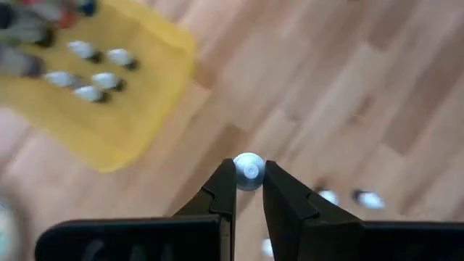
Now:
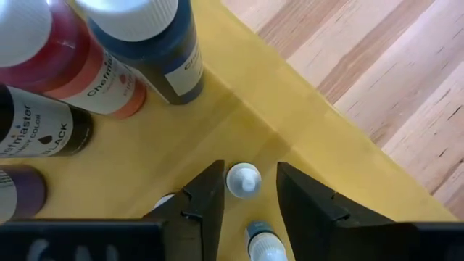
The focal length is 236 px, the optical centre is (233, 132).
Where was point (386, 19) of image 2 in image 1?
out of view
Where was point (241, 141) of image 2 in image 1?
[120, 27]
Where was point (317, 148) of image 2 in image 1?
[154, 23]
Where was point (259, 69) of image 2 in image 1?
out of view
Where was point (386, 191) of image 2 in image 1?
[190, 36]
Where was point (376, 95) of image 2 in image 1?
out of view
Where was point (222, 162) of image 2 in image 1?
on the gripper
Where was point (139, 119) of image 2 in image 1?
[74, 27]
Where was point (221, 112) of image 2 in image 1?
[109, 16]
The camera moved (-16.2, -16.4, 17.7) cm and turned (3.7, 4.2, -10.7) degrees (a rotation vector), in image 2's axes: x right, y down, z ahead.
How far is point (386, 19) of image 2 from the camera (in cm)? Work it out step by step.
Same point in image 1: out of view, so can't triangulate
Estimated depth ≈ 16.6 cm
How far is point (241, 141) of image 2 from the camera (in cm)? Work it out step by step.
Same point in image 1: (120, 27)
Lens distortion: small
Corrected for the turn = (120, 27) rotated by (-3.7, -4.2, 10.7) degrees = (122, 21)
Parallax in y = 21 − 141 = -120 px
Pixels from centre = 21 − 132 = -111 px
Depth = (focal length × move down − pixels from centre × move ahead) ÷ parallax = (236 × (-16.4) − (-111) × 17.7) ÷ (-120) = (-3870.4 − (-1964.7)) ÷ (-120) = -1905.7 ÷ (-120) = 15.9 cm
